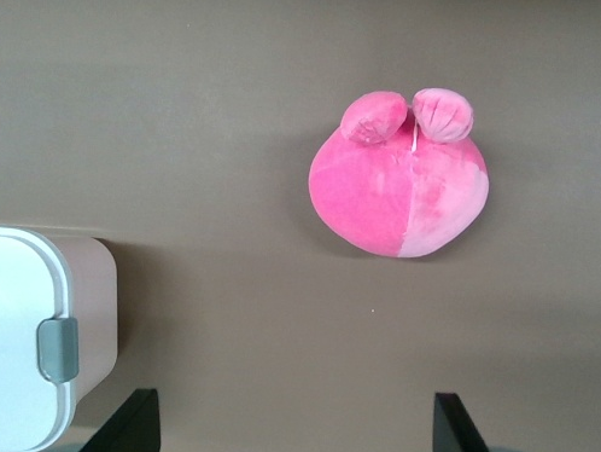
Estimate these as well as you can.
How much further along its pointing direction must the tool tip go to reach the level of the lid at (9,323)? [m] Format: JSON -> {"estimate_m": 0.296}
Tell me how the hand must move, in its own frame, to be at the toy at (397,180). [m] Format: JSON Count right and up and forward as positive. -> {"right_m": 0.073, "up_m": 0.077, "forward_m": 0.276}
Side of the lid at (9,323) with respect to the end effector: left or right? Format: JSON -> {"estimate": "left"}
